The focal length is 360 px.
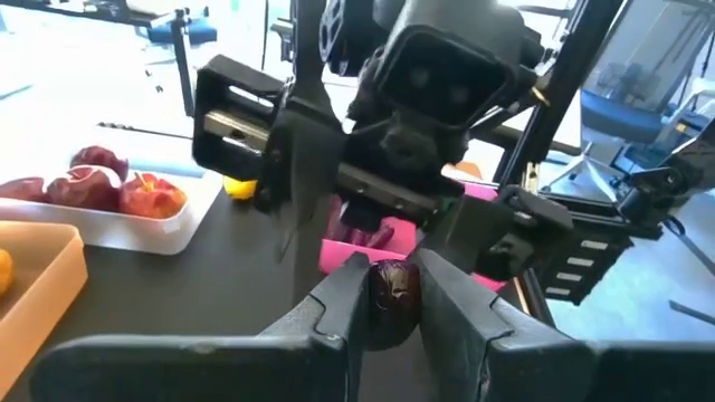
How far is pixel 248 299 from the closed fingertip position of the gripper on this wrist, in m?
0.369

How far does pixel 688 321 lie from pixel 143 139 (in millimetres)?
2078

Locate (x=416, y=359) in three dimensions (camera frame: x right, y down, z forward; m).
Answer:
(0.062, 0.173, 0.403)

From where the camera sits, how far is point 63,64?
2.953 meters

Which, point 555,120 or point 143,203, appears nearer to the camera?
point 143,203

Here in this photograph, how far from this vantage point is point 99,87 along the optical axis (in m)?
2.754

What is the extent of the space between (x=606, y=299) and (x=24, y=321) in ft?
6.102

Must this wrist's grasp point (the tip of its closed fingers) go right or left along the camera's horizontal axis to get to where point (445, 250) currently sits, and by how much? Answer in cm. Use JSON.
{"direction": "right", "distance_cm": 3.3}

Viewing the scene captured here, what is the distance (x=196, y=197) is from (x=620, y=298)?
1.790m

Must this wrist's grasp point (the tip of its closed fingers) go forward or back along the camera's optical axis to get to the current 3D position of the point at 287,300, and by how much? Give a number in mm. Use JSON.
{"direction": "forward", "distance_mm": 332}

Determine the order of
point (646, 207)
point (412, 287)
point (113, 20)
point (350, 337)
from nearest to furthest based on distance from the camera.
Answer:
point (350, 337) → point (412, 287) → point (646, 207) → point (113, 20)

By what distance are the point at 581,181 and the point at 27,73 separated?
13.713ft

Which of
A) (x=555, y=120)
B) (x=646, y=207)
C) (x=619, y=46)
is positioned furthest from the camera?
(x=619, y=46)

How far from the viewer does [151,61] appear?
301.5cm

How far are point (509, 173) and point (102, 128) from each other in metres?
0.697

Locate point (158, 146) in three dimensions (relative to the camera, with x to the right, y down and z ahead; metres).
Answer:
(-0.337, -0.096, 0.597)

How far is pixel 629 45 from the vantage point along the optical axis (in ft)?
7.614

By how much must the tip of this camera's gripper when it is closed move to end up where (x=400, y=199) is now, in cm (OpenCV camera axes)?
(1.1, -2.2, 8.4)

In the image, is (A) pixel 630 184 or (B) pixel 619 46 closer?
(A) pixel 630 184

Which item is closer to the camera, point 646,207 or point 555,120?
point 555,120

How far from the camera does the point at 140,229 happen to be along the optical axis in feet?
1.427

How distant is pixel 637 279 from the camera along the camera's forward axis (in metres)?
1.687

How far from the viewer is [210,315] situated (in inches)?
16.23

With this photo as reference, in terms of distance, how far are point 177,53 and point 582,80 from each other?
2114 mm

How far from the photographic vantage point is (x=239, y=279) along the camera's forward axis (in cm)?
45.6

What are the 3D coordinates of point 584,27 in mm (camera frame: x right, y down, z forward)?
(273, -216, 436)

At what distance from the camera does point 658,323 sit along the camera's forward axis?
1.487m
